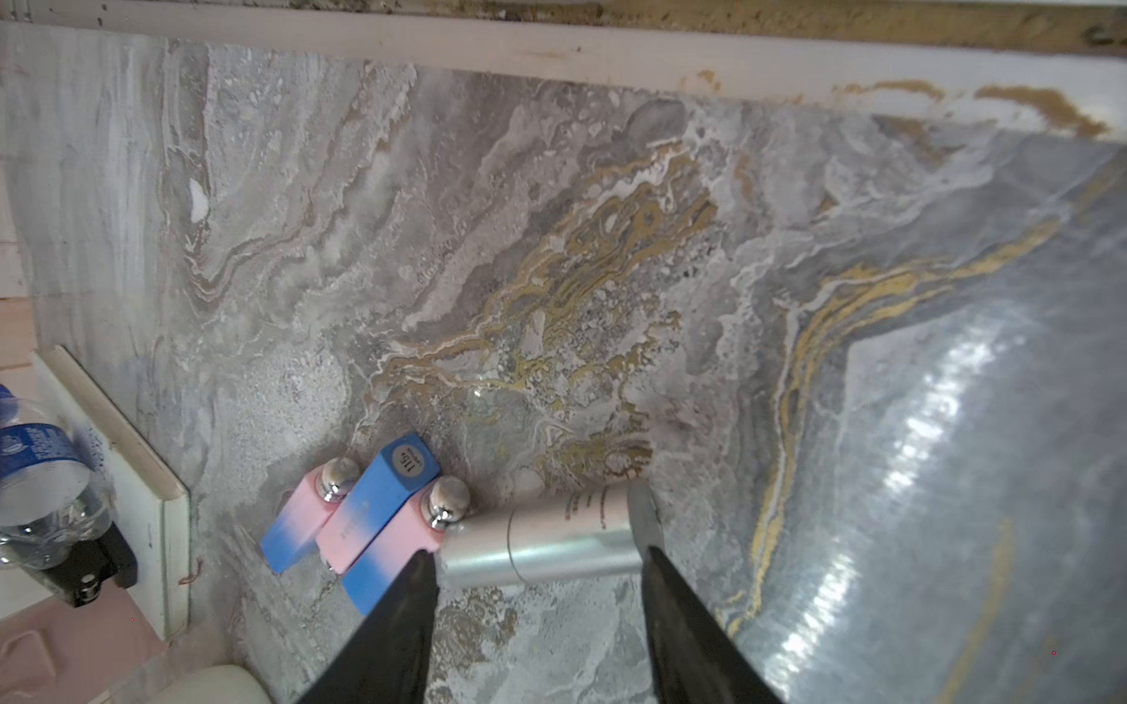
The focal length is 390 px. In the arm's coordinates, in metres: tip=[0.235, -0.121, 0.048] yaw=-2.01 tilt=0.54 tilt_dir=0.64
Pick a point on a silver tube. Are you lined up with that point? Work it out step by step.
Silver tube: at (584, 534)
Going straight down, the gripper lands at: (581, 516)
Gap right in the image ≈ 0.002 m
Gap up in the image ≈ -0.005 m
Image right, in the arm's axes = (cos(yaw), sin(yaw)) = (cos(-2.01), sin(-2.01)) = (-0.425, -0.905)
Image up, in the arm's axes = (-sin(yaw), cos(yaw)) = (0.905, -0.425)
Move = gap right · image right + gap up · image up = 0.002 · (-0.425, -0.905) + (-0.005) · (0.905, -0.425) = (-0.005, 0.000) m
New position = tip + move = (0.235, -0.121) + (-0.005, 0.000) = (0.230, -0.121) m
Length of the move = √((-0.005)² + 0.000²) = 0.005 m
Lined up (within 0.02 m)? 0.005 < 0.02, so yes
